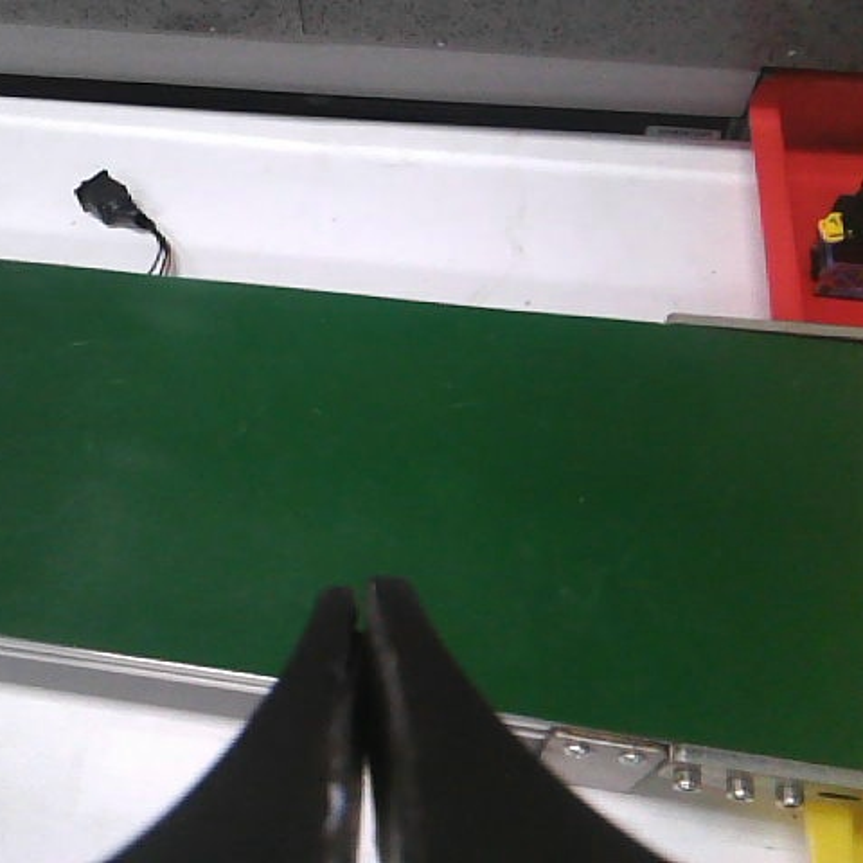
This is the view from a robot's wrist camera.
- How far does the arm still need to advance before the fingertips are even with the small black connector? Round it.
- about 0.37 m
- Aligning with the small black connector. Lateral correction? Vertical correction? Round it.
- 0.13 m to the left, 0.02 m up
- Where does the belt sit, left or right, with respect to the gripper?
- left
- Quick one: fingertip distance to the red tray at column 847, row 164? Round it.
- about 0.44 m
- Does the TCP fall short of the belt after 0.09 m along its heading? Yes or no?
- yes
